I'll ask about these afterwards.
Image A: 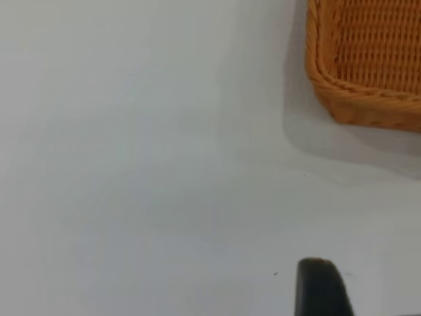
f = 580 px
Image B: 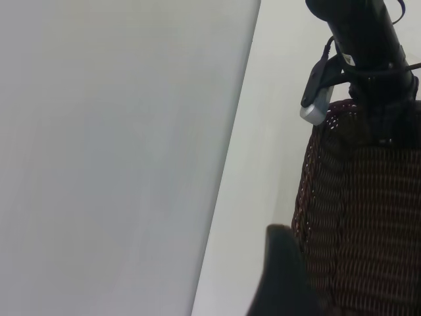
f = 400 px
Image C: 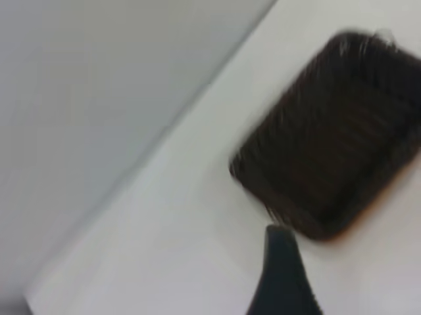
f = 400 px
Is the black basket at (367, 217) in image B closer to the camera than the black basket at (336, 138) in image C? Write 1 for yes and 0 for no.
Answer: 1
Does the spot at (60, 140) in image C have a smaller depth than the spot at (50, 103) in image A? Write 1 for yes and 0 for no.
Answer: 0
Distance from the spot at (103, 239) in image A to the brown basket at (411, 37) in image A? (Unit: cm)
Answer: Approx. 35 centimeters
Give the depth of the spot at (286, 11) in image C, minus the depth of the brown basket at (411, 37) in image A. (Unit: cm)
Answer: 28 centimeters
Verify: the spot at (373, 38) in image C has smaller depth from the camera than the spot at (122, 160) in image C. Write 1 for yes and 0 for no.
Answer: 1
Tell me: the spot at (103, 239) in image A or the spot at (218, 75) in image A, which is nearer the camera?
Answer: The spot at (103, 239) in image A
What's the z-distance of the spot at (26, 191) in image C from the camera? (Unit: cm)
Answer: Approx. 69 centimeters
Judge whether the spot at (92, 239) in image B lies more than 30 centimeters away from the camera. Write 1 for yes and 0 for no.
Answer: 1
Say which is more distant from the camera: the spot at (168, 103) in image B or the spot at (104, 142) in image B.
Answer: The spot at (168, 103) in image B
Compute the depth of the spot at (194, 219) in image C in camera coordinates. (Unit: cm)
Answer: Approx. 75 centimeters
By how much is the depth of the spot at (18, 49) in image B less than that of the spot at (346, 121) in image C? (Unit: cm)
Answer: 23 centimeters
